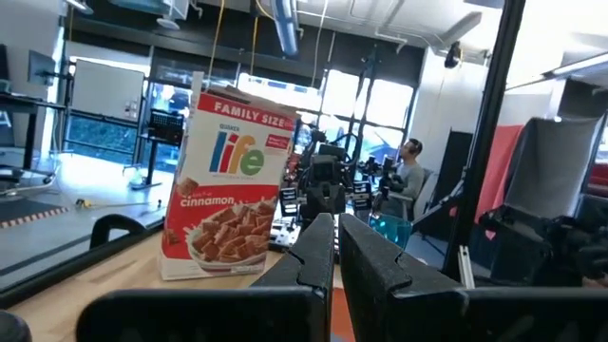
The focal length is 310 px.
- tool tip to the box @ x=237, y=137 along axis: 41.7 cm.
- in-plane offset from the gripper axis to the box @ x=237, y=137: Left: 12.9 cm and down: 6.5 cm.
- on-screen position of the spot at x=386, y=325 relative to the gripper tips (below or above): Below.
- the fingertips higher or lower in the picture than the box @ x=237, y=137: Lower.
